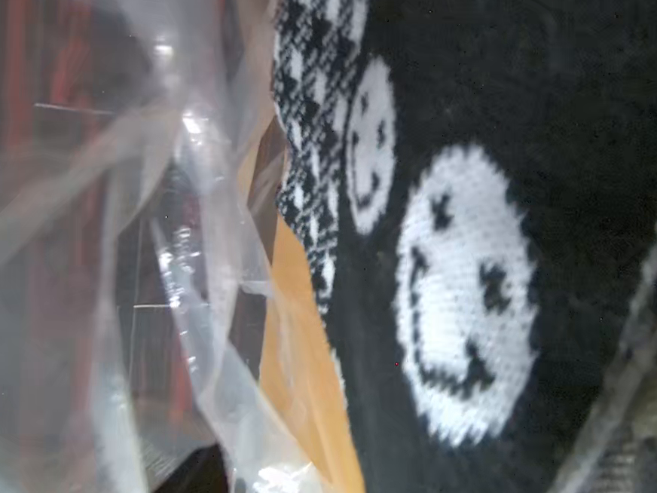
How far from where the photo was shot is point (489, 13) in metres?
0.103

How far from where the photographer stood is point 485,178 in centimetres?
10.3

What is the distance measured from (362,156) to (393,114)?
0.97 inches

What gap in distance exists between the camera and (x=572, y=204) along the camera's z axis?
84mm

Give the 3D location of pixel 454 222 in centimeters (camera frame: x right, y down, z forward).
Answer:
(2.9, -0.5, 11.4)

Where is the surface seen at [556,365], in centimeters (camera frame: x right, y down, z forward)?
(4.2, 2.0, 9.0)

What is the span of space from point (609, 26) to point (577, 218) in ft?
0.100

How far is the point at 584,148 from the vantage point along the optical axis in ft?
0.260

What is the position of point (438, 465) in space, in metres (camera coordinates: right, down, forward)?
(0.027, 0.047, 0.123)

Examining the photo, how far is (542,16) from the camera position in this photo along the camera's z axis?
0.088 meters

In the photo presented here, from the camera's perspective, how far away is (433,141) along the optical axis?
0.399 feet

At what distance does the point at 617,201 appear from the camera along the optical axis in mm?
76

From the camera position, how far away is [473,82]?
0.107 metres

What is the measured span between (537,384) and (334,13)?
159 millimetres

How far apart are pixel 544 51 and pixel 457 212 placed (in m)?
0.039

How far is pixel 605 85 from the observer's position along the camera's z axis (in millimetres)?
74
